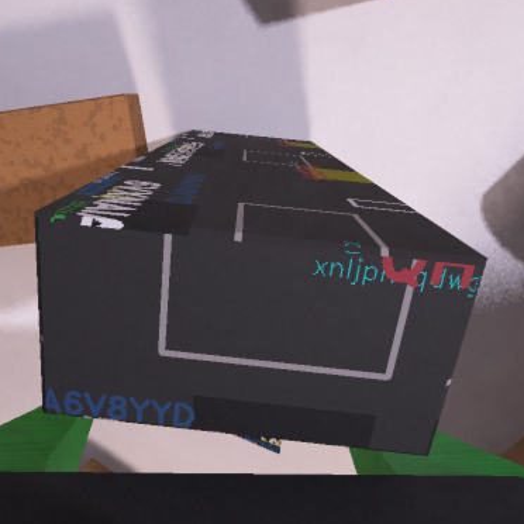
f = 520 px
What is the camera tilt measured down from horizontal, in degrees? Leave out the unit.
73
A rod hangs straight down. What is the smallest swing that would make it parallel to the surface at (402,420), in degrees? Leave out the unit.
90
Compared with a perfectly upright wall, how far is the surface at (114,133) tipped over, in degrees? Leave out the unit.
90
